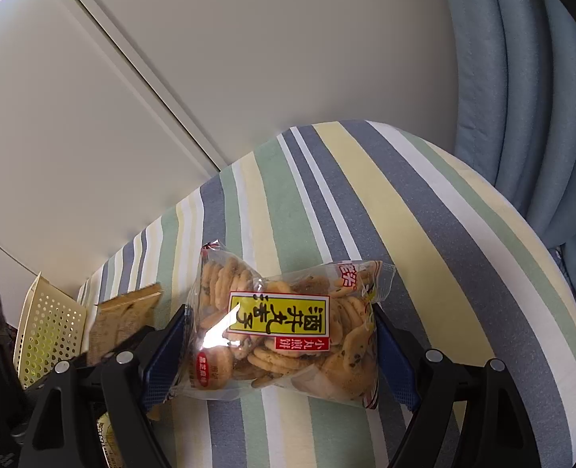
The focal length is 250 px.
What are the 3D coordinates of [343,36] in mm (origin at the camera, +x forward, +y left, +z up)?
(219, -69, 238)

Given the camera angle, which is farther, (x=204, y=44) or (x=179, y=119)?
(x=179, y=119)

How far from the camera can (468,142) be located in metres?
0.252

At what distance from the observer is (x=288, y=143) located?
0.923 ft

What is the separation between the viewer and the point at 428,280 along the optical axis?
0.136 m

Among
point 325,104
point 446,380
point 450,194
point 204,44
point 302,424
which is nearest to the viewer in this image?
point 446,380

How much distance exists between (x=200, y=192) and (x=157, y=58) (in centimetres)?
18.3

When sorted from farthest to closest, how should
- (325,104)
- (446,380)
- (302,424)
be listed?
(325,104) > (302,424) > (446,380)

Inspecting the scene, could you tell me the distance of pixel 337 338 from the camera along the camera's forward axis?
0.088 meters

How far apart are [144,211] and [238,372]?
1.009ft

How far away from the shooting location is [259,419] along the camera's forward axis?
12.5cm

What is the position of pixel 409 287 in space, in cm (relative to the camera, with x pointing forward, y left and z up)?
(14.0, -7.7, -3.3)

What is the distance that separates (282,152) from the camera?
0.909 ft

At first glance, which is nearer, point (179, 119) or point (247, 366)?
point (247, 366)

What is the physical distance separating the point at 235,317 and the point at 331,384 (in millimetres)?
47

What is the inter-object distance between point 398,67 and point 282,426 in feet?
1.336

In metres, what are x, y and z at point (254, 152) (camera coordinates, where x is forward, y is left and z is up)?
(0.299, 0.042, 0.104)

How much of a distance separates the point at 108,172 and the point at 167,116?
0.368 ft

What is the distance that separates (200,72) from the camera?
216 mm

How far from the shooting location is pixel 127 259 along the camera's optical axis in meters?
0.308

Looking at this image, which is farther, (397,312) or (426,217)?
(426,217)

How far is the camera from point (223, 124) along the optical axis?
0.268m

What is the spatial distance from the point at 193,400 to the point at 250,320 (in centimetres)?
12.9
